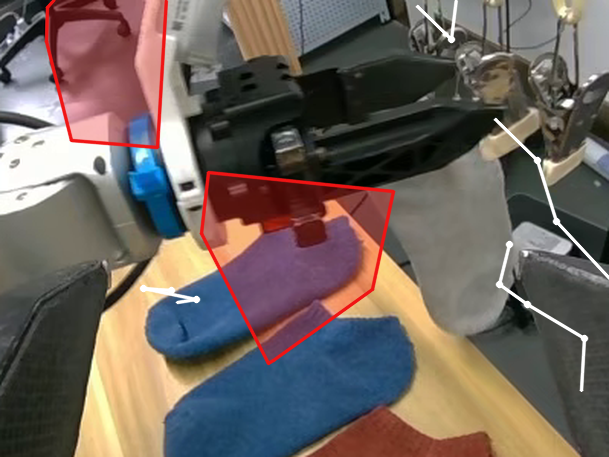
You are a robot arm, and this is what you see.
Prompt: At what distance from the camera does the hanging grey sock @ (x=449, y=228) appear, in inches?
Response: 11.9

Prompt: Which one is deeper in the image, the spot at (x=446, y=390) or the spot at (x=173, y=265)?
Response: spot at (x=173, y=265)

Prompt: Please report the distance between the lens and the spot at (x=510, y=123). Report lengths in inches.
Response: 9.8

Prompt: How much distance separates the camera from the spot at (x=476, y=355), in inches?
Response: 15.0

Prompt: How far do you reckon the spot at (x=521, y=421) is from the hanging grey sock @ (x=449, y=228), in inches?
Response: 5.0

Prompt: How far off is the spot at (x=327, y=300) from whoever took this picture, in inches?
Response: 17.6

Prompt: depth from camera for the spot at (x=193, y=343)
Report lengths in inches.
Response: 17.1

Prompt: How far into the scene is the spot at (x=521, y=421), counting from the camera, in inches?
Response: 13.6

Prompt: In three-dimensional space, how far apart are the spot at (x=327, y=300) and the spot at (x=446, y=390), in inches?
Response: 4.4

